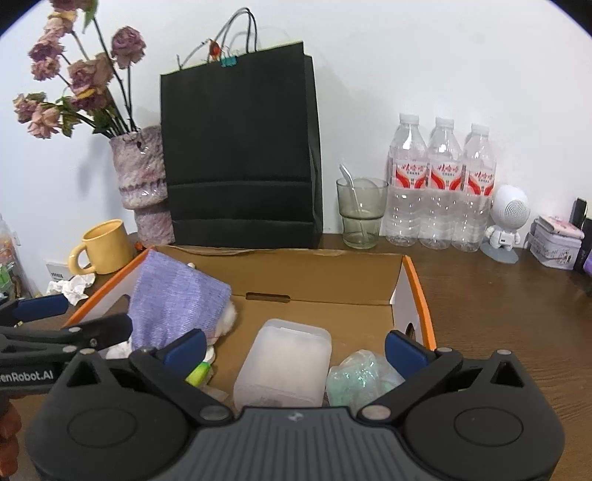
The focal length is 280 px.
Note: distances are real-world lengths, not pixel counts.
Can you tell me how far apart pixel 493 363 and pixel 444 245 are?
1.409 ft

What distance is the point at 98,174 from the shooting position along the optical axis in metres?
0.580

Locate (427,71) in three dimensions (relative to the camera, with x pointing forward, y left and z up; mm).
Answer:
(336, -218, 326)

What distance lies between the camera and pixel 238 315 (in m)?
0.325

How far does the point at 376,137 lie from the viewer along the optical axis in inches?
16.64

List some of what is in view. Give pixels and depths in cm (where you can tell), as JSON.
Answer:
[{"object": "cloudy plastic case", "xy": [285, 363], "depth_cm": 20.2}, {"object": "greenish crinkled wrapper", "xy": [355, 377], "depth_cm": 17.4}, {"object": "orange-edged cardboard box", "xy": [315, 278], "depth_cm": 32.1}, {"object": "purple woven pouch", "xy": [174, 300], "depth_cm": 24.7}, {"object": "glass", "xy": [361, 213]}, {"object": "tin", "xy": [557, 244]}]

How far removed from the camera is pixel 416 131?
0.370 m

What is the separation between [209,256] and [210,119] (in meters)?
0.212

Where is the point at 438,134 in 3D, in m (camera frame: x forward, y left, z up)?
(0.367, -0.230, 0.215)

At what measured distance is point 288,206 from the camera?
1.303 feet

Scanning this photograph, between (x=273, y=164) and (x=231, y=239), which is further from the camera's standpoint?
(x=231, y=239)

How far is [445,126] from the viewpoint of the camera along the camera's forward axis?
35.3cm

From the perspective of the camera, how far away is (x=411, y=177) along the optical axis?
1.284 ft

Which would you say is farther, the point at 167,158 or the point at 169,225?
the point at 169,225

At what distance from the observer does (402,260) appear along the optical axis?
287 mm

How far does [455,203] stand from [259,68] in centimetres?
36.9

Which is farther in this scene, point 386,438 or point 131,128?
point 131,128

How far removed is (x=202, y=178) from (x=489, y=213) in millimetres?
495
